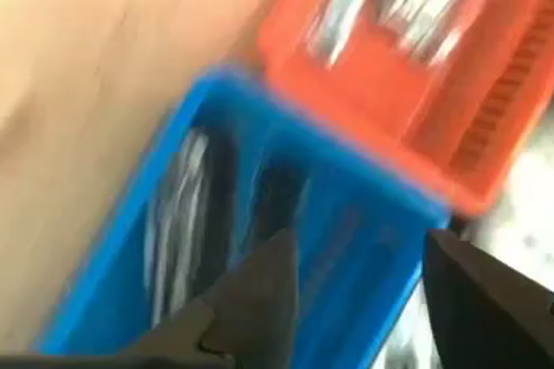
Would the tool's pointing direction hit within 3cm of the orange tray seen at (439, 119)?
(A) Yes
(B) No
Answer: B
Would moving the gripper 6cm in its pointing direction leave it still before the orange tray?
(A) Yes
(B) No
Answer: A
